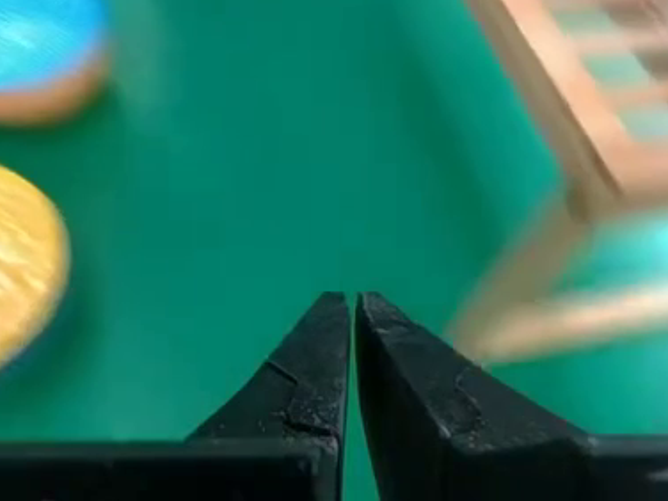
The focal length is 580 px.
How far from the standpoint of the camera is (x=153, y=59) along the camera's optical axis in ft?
1.372

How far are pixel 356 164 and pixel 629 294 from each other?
187mm

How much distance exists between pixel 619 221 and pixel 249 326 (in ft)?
0.642

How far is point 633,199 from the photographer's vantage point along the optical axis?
0.618 ft

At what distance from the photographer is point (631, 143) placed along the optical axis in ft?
0.636

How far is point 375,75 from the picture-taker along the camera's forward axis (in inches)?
17.31

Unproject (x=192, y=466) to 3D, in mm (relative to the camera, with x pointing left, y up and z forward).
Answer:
(8, -13, 35)

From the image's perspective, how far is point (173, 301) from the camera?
323 millimetres

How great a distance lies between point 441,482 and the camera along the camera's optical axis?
2.53 inches

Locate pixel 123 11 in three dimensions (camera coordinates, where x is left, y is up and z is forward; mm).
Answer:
(166, 188, 442)

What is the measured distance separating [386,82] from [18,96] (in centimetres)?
25.2

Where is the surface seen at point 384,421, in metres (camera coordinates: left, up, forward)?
(-0.007, -0.025, 0.086)

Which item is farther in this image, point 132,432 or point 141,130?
point 141,130

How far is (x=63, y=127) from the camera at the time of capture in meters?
0.375

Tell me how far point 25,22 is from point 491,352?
365 mm

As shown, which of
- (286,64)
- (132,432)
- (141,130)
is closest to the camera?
(132,432)

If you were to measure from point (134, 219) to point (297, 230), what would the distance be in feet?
0.326

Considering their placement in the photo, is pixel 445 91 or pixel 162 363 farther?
pixel 445 91

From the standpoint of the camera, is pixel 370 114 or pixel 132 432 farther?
pixel 370 114

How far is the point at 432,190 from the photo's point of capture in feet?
1.274

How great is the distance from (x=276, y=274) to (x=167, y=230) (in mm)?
71

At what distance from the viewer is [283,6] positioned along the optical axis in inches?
18.47

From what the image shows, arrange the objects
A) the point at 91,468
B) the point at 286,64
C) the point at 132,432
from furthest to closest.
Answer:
the point at 286,64 > the point at 132,432 > the point at 91,468
